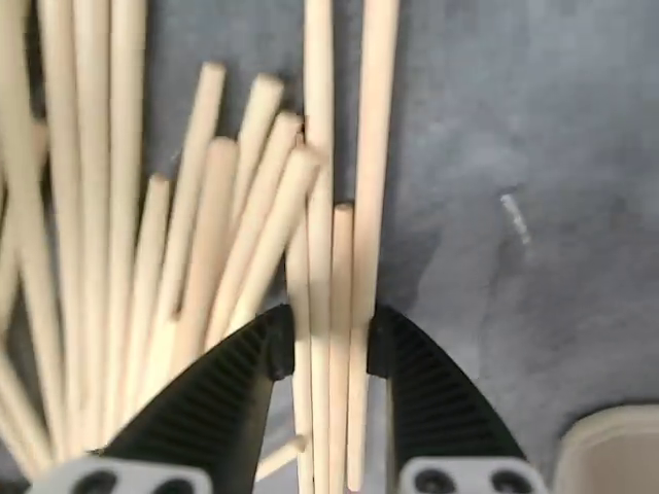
Input: Where along the depth axis is the spot at pixel (480,179), counting from the camera?
Output: ~0.096 m
Input: How far does the spot at pixel (418,296) lie from the point of view of this shot?
Output: ~0.115 m
Input: Which of the spot at pixel (511,470) or the spot at pixel (236,287) is the shorter distance from the camera?
Output: the spot at pixel (511,470)
